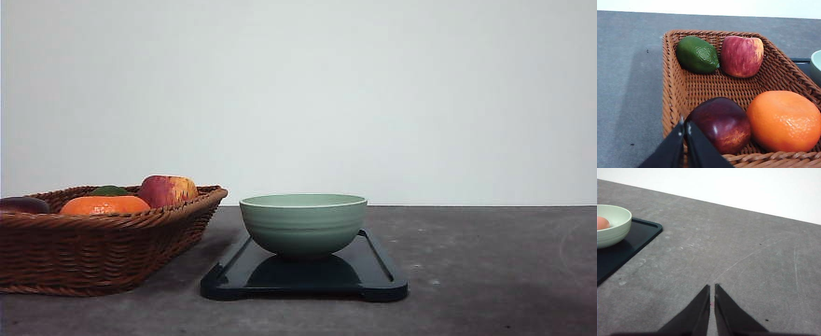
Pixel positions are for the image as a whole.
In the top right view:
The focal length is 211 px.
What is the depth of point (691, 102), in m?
0.312
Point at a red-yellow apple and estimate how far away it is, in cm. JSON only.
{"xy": [741, 56], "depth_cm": 33.5}
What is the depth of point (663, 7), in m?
0.697
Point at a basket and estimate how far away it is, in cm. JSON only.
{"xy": [672, 87], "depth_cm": 24.5}
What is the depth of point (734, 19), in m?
0.703
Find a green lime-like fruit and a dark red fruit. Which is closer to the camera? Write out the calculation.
Green lime-like fruit: pixel (697, 55), depth ≈ 34.9 cm
Dark red fruit: pixel (720, 124), depth ≈ 19.9 cm
Depths: 19.9 < 34.9
Closer: dark red fruit
